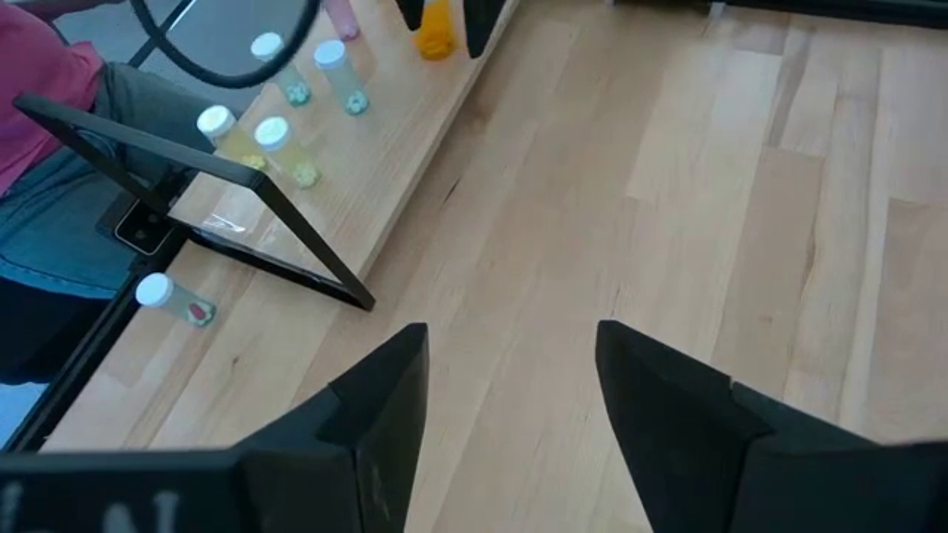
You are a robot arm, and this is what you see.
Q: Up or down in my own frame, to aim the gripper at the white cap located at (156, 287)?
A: Down
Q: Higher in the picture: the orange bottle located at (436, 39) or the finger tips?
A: The orange bottle located at (436, 39)
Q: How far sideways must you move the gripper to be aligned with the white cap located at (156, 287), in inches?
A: 10.1 inches left
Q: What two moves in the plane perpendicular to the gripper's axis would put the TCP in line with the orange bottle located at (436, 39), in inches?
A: 1.8 inches left, 3.7 inches up
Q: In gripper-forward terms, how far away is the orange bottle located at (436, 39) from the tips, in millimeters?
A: Approximately 383 millimeters
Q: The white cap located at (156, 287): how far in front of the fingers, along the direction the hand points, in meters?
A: Approximately 0.242 meters
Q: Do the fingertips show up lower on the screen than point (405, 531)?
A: No
